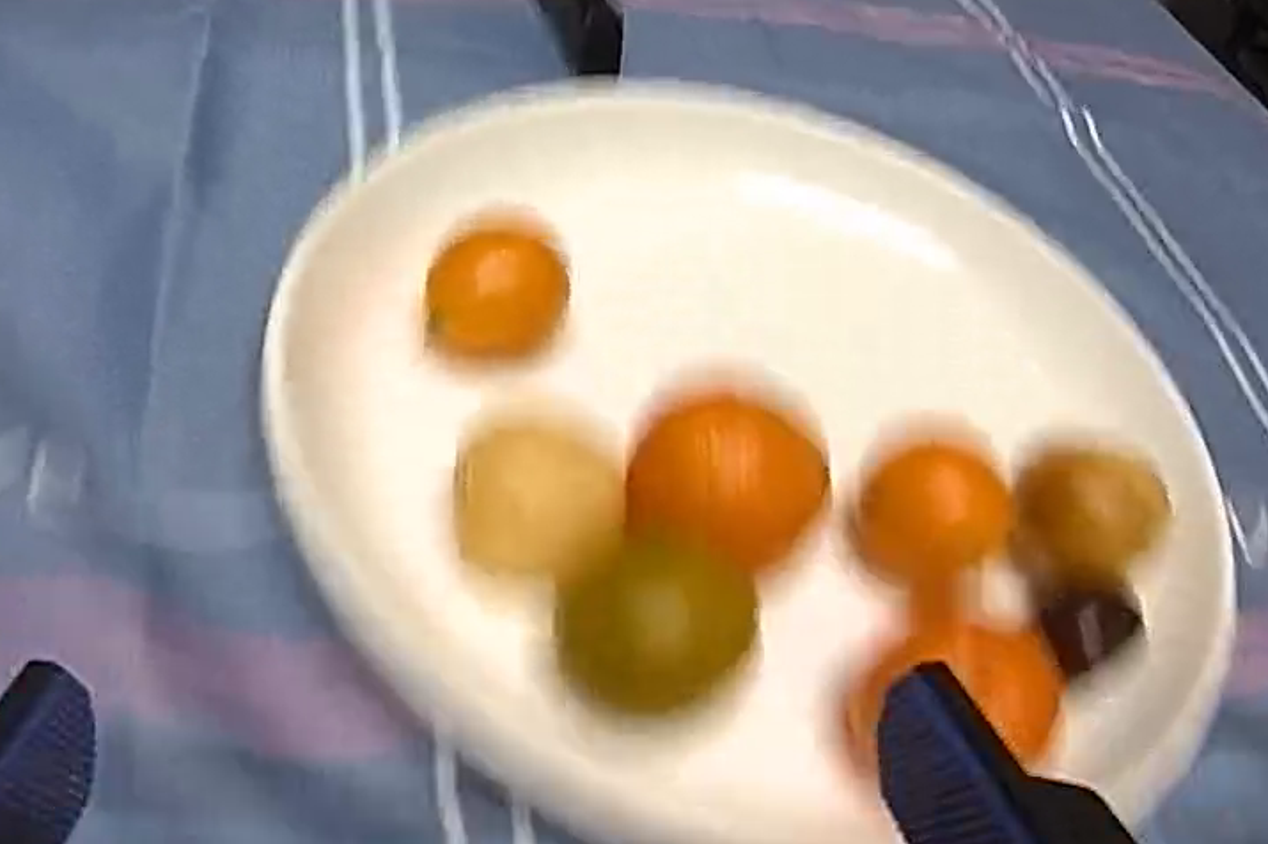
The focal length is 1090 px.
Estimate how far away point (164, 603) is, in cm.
22.0
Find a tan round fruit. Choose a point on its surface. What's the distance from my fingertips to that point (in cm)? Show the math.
Where the fingertips would meet: pixel (479, 655), depth ≈ 13.1 cm
Tan round fruit: pixel (534, 483), depth ≈ 21.8 cm
Forward = object depth - fingertip depth = 21.8 - 13.1 = 8.7 cm
Right of the fingertips ≈ 1.1 cm
Down from the fingertips ≈ -1.2 cm
Distance = sqrt(forward^2 + right^2 + down^2) = sqrt(8.7^2 + 1.1^2 + (-1.2)^2) = 8.9 cm
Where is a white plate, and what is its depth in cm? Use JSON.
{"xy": [731, 234], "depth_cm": 32.9}
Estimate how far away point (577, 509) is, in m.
0.218
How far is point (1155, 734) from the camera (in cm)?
19.9
